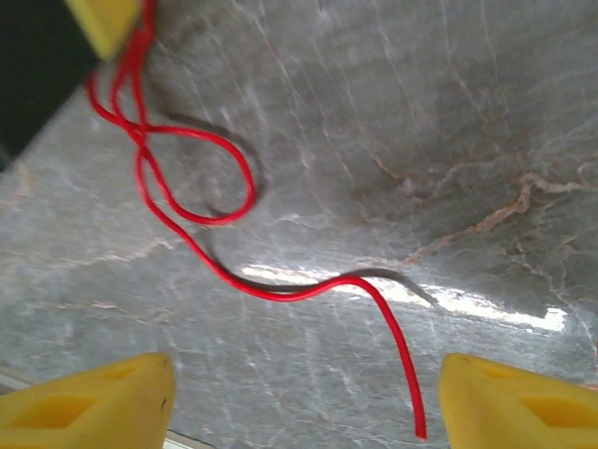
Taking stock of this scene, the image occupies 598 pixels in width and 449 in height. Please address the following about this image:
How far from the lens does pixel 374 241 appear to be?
132 millimetres

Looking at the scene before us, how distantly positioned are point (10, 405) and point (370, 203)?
104 millimetres

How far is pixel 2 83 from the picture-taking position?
8.4cm

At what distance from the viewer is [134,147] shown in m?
0.164

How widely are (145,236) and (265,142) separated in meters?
0.076

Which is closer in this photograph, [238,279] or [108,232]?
[238,279]

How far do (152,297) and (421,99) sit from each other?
14.5 cm

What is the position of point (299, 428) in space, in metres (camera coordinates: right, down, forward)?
(0.000, 0.088, 0.167)

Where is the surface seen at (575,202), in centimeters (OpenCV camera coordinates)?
(7.7, -0.6, 10.6)

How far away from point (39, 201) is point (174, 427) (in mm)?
136

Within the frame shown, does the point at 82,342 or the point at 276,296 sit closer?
the point at 276,296

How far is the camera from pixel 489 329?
124mm

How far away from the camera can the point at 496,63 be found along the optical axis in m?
0.105

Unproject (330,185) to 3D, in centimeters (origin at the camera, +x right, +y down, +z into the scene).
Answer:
(1.1, -1.3, 13.3)

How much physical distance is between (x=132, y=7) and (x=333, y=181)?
8.0 centimetres

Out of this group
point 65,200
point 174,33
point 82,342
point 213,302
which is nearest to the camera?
point 174,33

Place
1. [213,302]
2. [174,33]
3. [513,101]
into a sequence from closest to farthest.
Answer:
[513,101] < [174,33] < [213,302]

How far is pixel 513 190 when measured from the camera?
0.111 m

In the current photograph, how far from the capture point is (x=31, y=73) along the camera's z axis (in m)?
0.088

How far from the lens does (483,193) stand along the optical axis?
11.4 cm

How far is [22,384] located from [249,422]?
0.576ft

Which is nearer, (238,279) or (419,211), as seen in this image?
(419,211)

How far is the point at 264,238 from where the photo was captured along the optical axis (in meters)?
0.149
